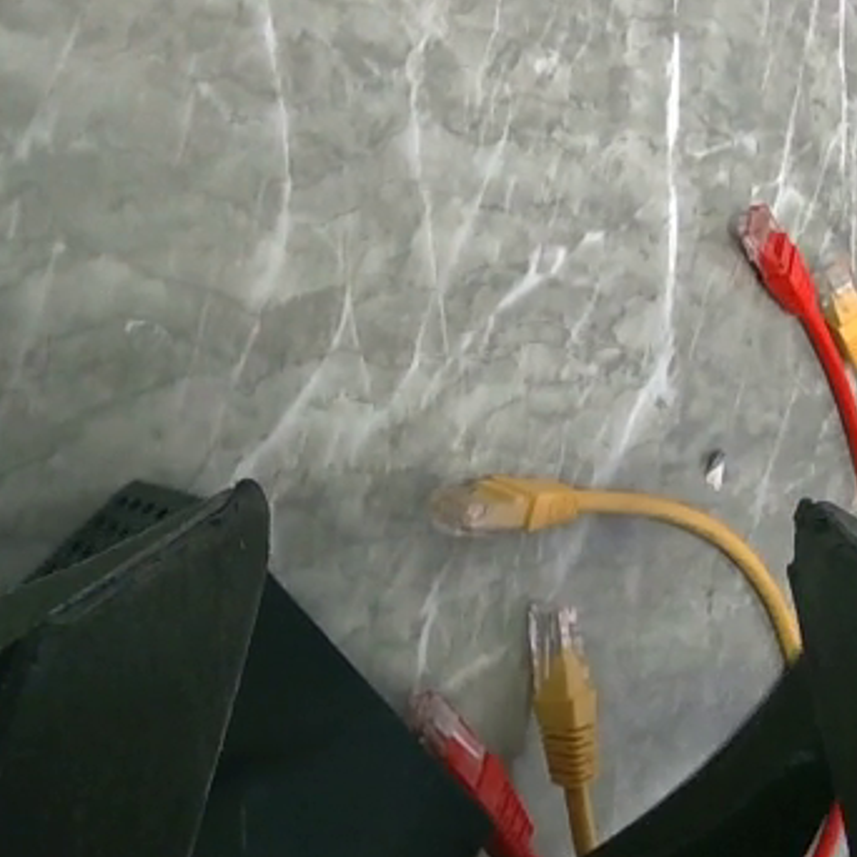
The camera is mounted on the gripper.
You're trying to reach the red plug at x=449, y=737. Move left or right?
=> Left
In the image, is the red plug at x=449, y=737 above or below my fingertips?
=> Below
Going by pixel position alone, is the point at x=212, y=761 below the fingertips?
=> Yes
